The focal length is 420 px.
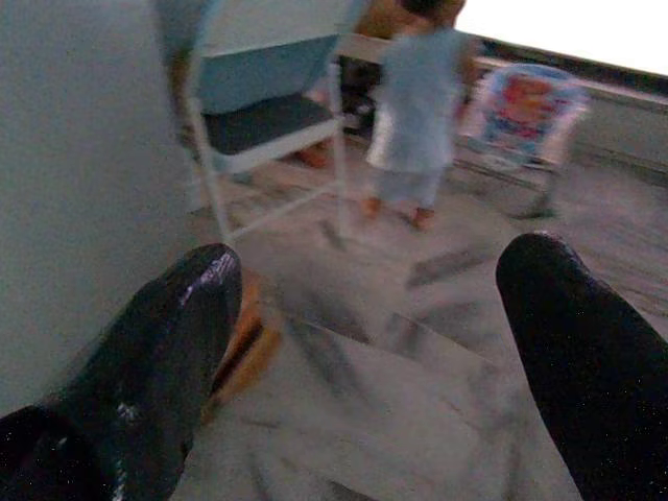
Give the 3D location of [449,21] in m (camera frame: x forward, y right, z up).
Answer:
(0.962, 0.268, 0.517)

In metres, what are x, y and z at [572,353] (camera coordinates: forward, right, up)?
(0.073, 0.041, -0.018)

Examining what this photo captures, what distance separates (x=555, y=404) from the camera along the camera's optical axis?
0.252 feet

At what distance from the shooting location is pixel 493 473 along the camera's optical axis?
2.718 ft

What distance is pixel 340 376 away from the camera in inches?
36.82

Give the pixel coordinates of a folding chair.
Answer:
(252, 116)

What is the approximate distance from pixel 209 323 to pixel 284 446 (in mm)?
834

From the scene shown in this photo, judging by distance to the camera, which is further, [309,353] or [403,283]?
[403,283]

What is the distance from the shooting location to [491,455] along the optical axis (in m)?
0.851

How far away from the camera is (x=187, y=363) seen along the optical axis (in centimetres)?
7.2

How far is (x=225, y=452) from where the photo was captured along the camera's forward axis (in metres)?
0.807

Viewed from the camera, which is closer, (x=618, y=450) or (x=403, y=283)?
(x=618, y=450)

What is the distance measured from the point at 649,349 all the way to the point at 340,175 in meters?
1.156

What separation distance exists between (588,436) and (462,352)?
1016mm

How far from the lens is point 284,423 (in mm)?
852

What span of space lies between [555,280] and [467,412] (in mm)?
930

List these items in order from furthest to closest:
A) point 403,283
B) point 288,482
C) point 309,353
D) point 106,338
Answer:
point 403,283 → point 309,353 → point 288,482 → point 106,338

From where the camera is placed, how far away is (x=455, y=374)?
973 mm
